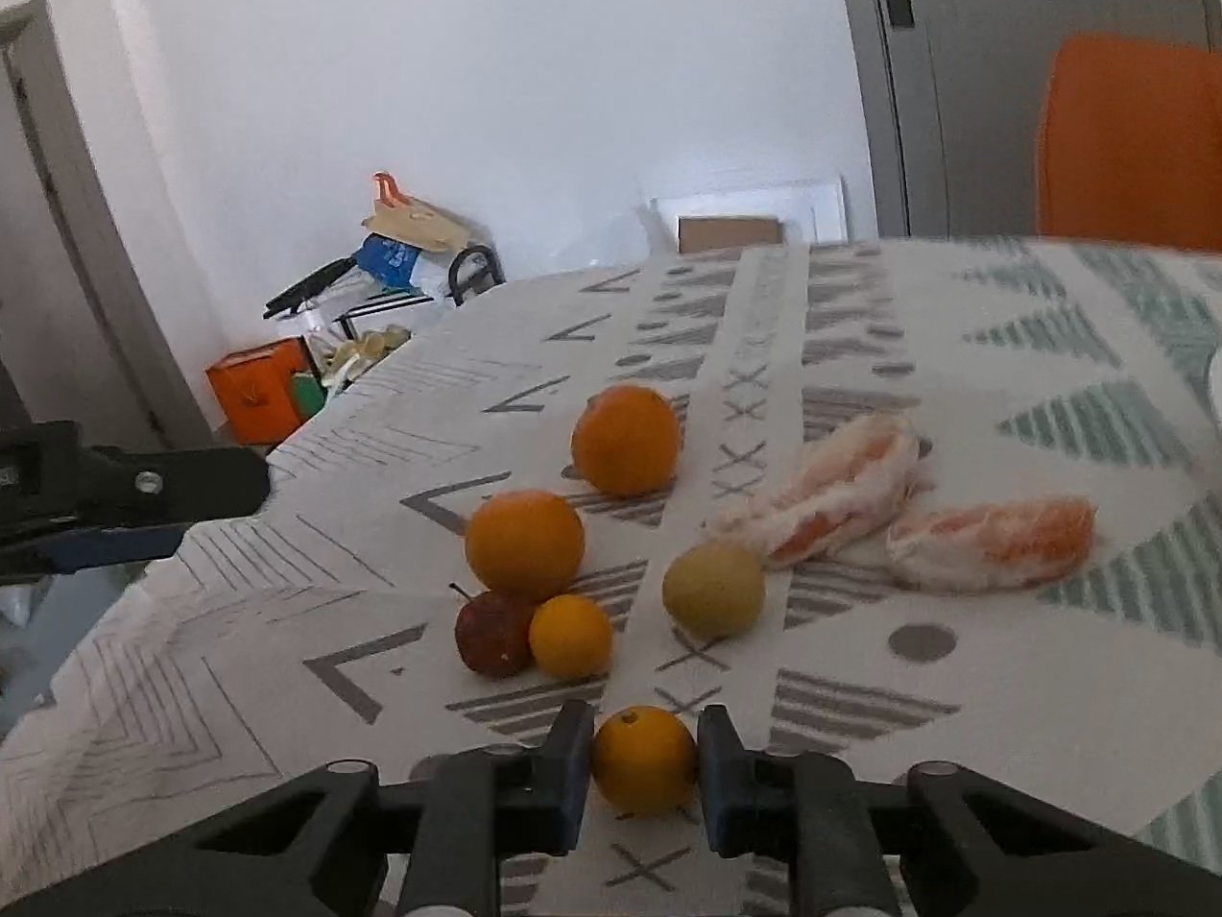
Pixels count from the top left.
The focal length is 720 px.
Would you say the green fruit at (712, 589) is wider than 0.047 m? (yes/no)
No
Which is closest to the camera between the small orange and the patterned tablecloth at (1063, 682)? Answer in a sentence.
That would be the small orange.
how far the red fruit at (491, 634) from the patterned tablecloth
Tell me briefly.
0.160 m
